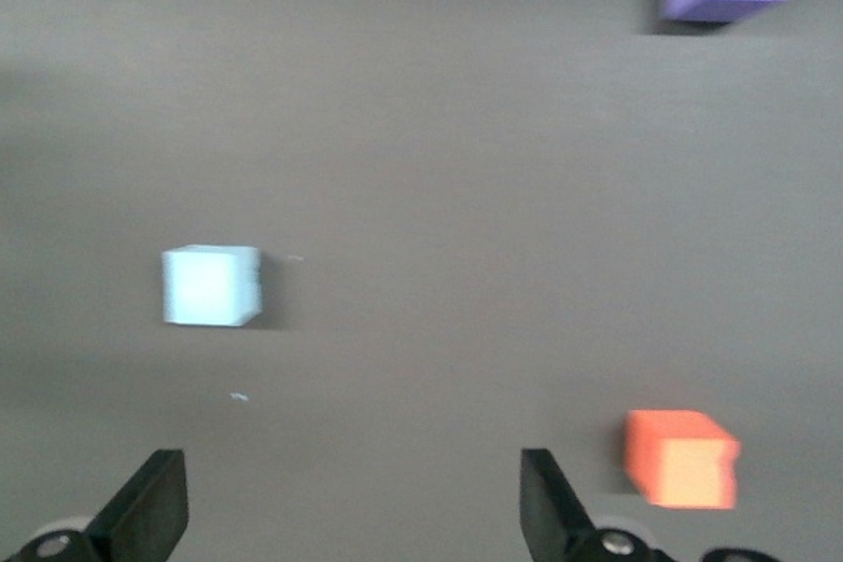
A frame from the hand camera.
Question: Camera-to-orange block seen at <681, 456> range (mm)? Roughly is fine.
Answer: 490

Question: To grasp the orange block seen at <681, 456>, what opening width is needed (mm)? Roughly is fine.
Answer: 93

